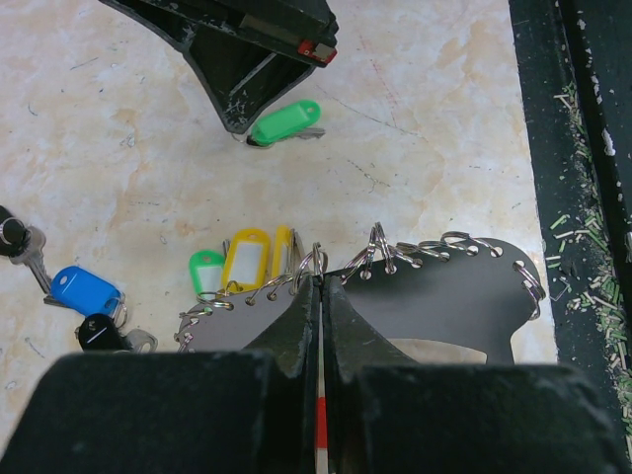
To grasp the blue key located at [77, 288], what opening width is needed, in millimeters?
22 millimeters.

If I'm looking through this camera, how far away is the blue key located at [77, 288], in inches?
9.0 inches.

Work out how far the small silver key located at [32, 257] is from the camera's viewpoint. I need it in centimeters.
24.6 centimeters.

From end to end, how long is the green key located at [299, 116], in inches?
2.0 inches.

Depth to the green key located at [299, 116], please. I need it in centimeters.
25.6 centimeters.

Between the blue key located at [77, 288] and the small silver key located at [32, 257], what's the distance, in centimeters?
4.7 centimeters.

